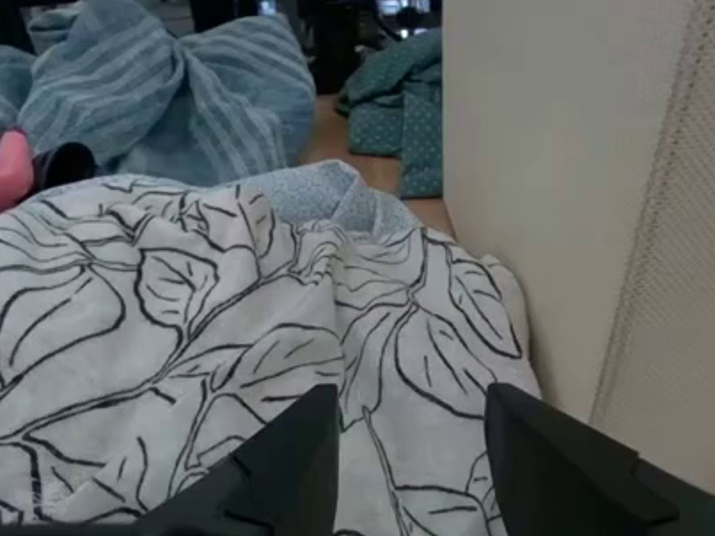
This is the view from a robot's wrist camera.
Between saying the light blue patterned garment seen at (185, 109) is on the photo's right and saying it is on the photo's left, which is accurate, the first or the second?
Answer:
the second
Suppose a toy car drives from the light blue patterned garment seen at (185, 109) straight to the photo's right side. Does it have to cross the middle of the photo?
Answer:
yes
